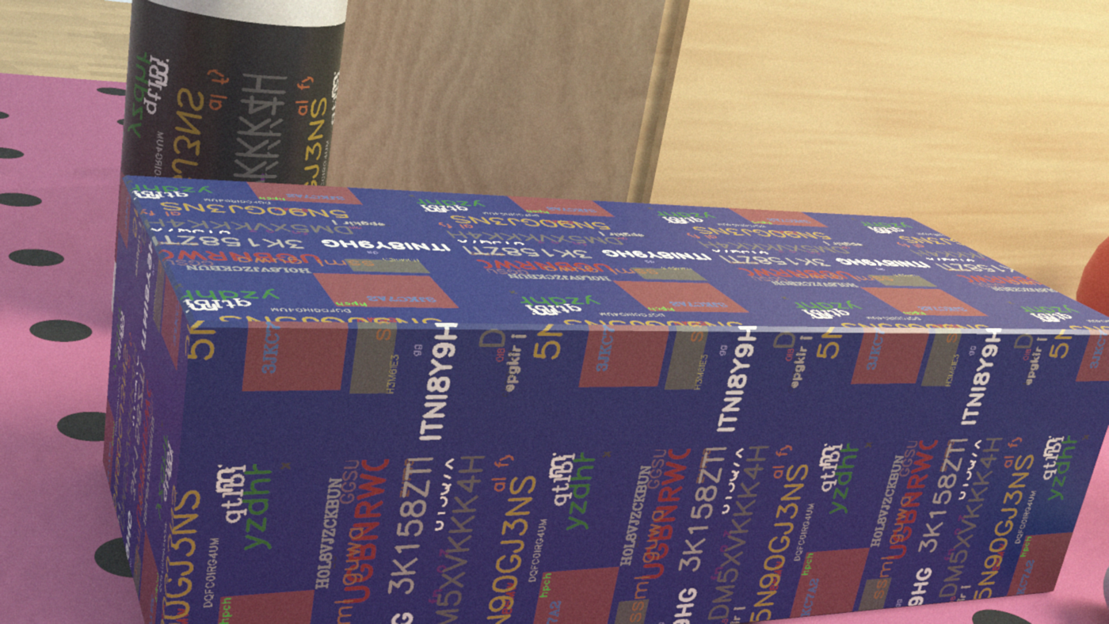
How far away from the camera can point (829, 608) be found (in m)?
0.296

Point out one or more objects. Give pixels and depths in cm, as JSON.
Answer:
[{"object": "box", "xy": [580, 410], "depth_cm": 25.0}]

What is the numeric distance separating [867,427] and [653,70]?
13.2cm

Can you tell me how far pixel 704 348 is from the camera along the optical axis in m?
0.256

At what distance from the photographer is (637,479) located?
26.2cm

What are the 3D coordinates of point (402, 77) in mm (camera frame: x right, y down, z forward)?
(-54, -84, 487)

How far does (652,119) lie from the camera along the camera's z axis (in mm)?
377

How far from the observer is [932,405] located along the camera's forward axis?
286 mm

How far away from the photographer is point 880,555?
0.296 m

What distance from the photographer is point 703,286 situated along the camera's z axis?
0.279 m

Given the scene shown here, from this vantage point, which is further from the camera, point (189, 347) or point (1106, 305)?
point (1106, 305)

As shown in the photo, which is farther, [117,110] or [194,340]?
[117,110]

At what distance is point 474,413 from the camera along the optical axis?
241 mm

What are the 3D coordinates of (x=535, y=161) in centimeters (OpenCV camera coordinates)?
(-0.6, -4.6, 41.9)

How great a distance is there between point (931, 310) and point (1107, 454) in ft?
0.531

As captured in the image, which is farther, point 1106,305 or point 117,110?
point 117,110

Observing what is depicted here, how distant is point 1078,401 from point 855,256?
0.059m

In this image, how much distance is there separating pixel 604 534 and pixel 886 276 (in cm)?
9.5
